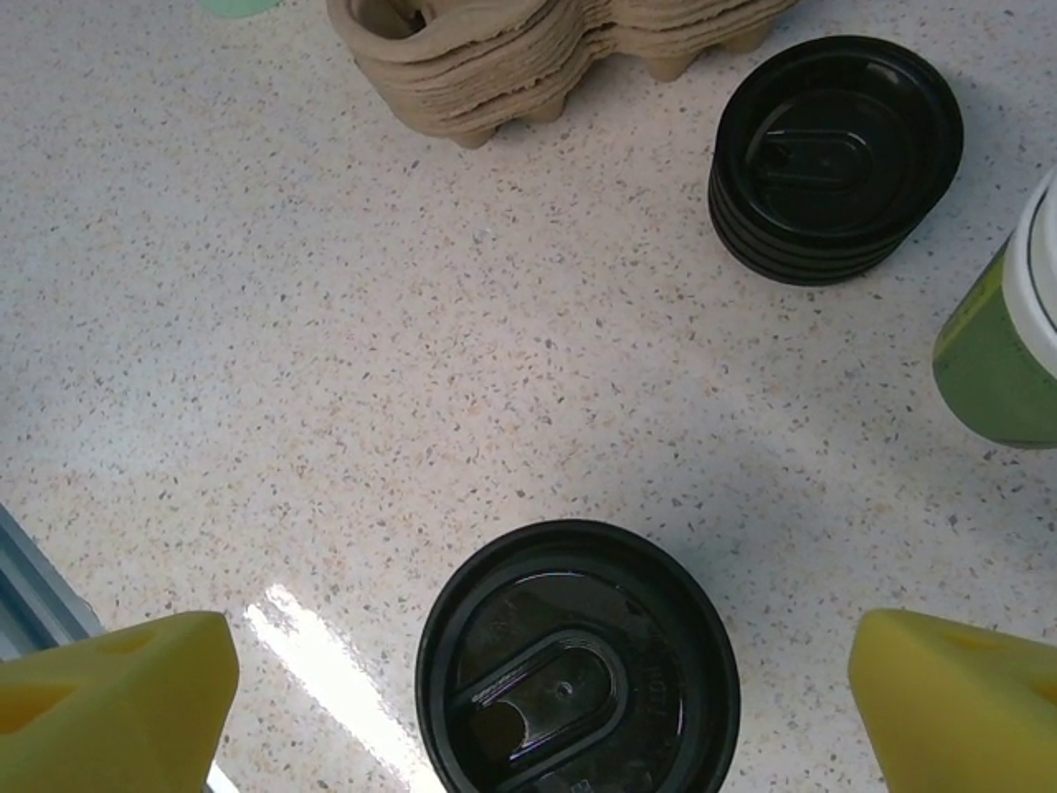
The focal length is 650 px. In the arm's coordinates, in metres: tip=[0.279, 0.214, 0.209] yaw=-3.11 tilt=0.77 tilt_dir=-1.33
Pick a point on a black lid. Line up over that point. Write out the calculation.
Black lid: pixel (578, 669)
Spot straight below the gripper: (600, 622)
Offset right in the image ≈ -0.006 m
Offset up in the image ≈ -0.012 m
Image right, in the arm's axes = (cos(yaw), sin(yaw)) = (cos(-3.11), sin(-3.11)) = (-1.000, -0.032)
Image up, in the arm's axes = (-sin(yaw), cos(yaw)) = (0.032, -1.000)
Move = offset right · image right + offset up · image up = -0.006 · (-1.000, -0.032) + (-0.012) · (0.032, -1.000) = (0.006, 0.012) m
Target = tip + move = (0.279, 0.214) + (0.006, 0.012) = (0.285, 0.226) m
Length of the move = √(0.006² + 0.012²) = 0.013 m
Lined up before the move (within 0.02 m)? 0.013 < 0.02, so yes
